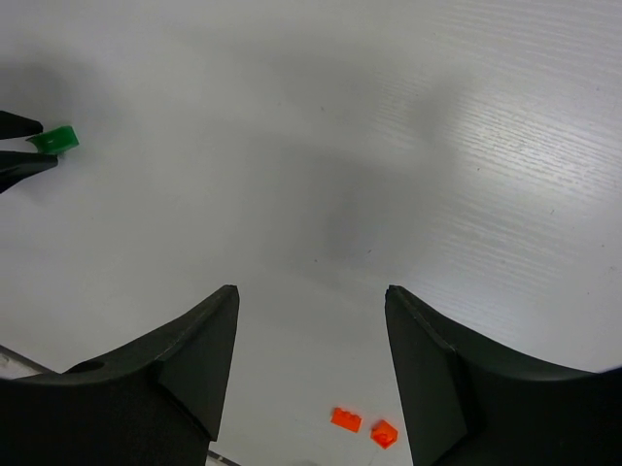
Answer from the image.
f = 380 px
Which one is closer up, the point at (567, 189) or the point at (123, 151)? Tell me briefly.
The point at (567, 189), it seems.

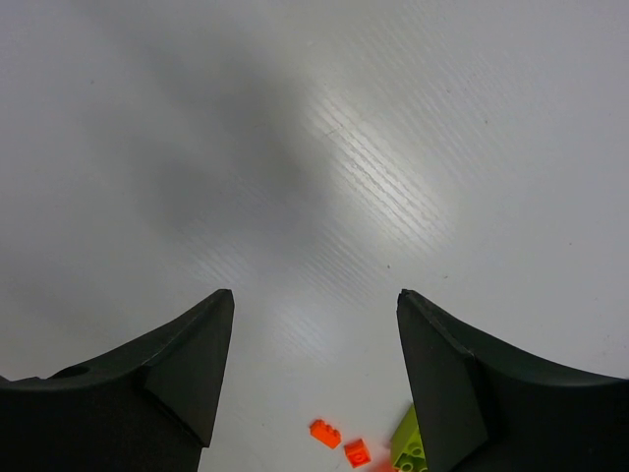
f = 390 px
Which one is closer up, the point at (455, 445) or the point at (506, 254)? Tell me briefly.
The point at (455, 445), it seems.

